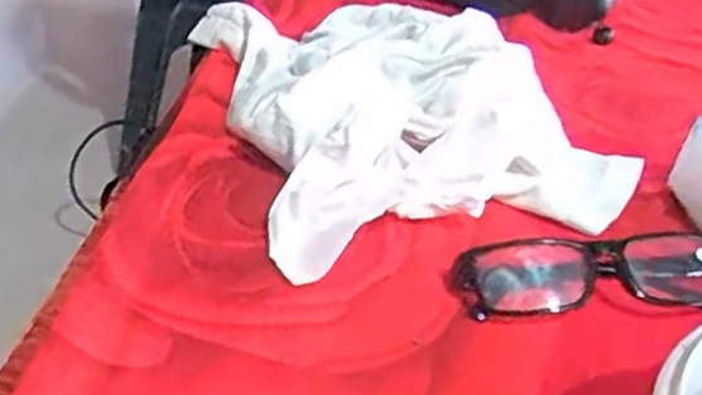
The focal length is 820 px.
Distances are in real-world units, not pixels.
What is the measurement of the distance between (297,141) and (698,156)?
0.742 ft

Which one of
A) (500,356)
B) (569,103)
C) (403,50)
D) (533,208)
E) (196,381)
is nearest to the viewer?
(196,381)

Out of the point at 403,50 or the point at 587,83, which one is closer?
the point at 403,50

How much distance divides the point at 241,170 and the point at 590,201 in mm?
196

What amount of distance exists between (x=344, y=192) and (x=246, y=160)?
0.08m

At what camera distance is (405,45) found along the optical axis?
0.51 m

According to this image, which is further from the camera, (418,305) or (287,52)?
(287,52)

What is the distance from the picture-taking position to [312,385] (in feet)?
1.12

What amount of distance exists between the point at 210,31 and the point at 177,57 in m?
0.53

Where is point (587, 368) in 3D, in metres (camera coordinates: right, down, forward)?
(0.105, 0.077, 0.368)

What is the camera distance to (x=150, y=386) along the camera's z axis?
326 millimetres

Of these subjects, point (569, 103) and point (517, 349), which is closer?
point (517, 349)

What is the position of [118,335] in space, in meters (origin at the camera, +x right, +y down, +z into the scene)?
(-0.099, 0.059, 0.345)

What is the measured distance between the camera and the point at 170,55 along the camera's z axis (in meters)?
1.07

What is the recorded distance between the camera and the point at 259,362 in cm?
34.4

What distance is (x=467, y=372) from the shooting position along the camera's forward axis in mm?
359

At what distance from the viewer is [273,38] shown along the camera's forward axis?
0.54m

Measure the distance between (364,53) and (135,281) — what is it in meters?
0.21

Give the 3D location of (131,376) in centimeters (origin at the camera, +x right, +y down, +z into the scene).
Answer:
(-8.9, 7.2, 32.8)

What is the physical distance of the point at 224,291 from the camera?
1.228 ft

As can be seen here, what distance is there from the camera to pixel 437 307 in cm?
38.7

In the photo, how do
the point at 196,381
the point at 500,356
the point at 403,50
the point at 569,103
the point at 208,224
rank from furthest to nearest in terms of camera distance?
the point at 569,103, the point at 403,50, the point at 208,224, the point at 500,356, the point at 196,381

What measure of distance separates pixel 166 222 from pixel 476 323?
6.26 inches
